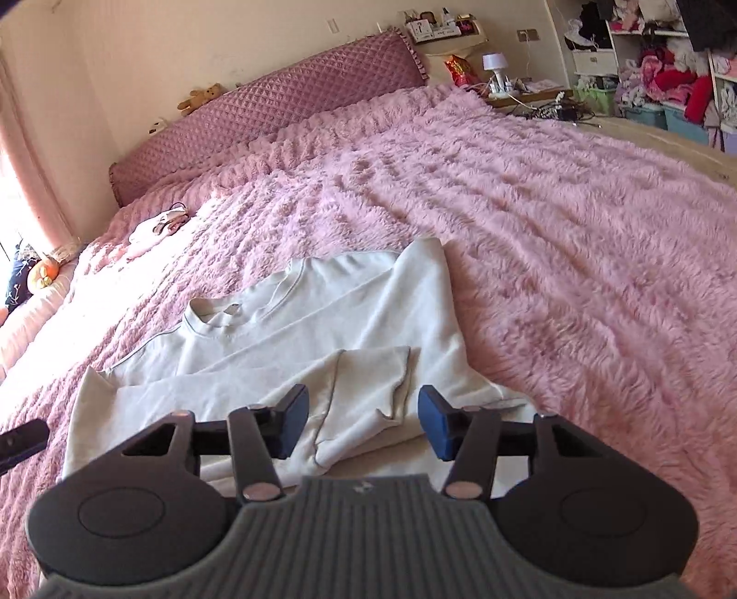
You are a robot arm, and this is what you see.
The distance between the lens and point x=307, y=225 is 60.1 centimeters.
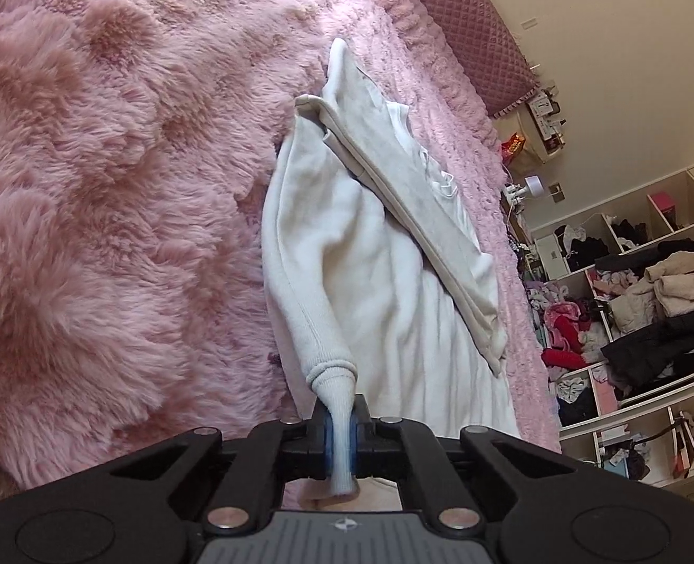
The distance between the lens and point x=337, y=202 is 28.4 centimeters.
